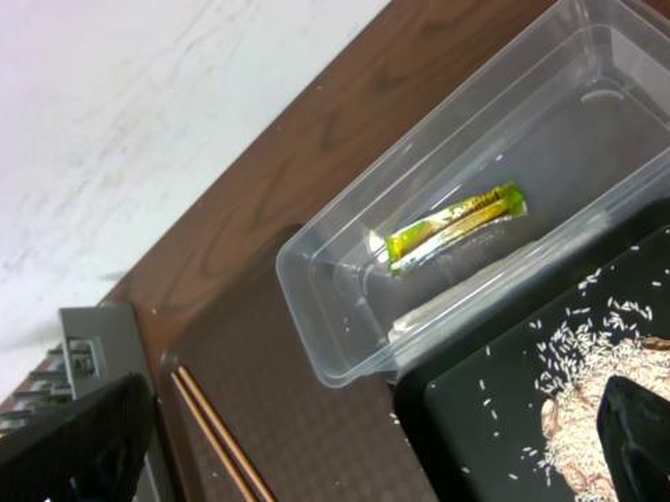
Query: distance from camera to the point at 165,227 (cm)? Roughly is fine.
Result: Roughly 68 centimeters.
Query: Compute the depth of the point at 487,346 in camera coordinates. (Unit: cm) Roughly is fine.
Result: Close to 37 centimeters.
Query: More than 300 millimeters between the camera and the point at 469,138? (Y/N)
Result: Y
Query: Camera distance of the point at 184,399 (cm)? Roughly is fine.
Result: Around 59 centimeters.
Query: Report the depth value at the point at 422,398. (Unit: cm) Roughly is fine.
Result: 39 centimeters from the camera.
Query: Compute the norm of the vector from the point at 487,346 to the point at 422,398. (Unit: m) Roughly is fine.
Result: They're about 0.08 meters apart.
